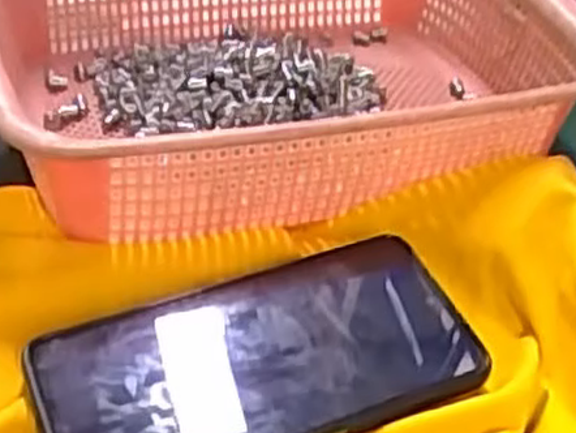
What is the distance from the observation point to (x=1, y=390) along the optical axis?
33.8cm

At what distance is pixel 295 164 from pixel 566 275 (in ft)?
0.385

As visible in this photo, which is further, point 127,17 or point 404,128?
point 127,17

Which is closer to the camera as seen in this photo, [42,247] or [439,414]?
[439,414]

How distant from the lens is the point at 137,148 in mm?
347

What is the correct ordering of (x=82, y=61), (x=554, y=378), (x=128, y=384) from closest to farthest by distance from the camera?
(x=128, y=384) → (x=554, y=378) → (x=82, y=61)

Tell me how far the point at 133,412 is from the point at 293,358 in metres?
0.062

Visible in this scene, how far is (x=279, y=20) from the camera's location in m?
0.567

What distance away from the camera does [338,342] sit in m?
0.353

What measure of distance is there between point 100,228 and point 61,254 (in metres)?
0.020

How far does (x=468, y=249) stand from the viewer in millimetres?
397

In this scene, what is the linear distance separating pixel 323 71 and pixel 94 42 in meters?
0.135

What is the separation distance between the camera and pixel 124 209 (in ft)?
1.246

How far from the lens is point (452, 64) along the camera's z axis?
54.5 cm

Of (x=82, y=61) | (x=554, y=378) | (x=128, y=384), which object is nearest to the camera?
(x=128, y=384)

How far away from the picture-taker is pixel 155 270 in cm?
39.3

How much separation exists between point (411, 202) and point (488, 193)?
0.033 metres

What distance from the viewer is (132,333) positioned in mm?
349

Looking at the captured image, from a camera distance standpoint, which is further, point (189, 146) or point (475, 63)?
point (475, 63)

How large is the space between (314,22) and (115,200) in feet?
0.800

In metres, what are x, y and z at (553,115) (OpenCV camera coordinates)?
(0.118, -0.045, 0.418)

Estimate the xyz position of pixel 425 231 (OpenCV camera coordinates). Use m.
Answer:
(0.059, 0.006, 0.405)

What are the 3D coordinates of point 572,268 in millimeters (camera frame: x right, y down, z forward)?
(113, 20, 375)
